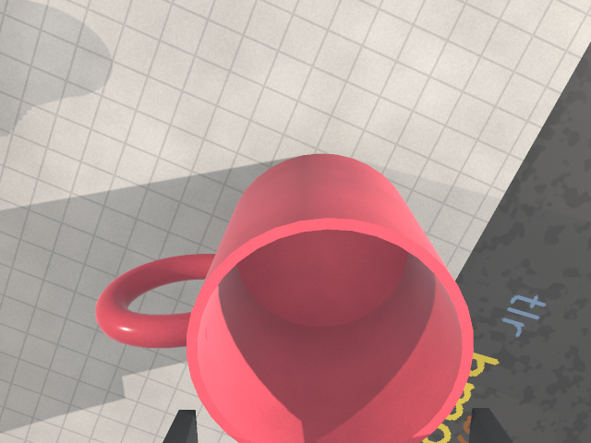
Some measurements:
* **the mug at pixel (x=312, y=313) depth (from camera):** 0.236 metres
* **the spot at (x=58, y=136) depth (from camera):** 0.219 metres
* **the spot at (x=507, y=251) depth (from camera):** 0.233 metres
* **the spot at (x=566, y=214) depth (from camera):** 0.228 metres
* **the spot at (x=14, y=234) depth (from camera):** 0.232 metres
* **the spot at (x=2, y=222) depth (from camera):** 0.230 metres
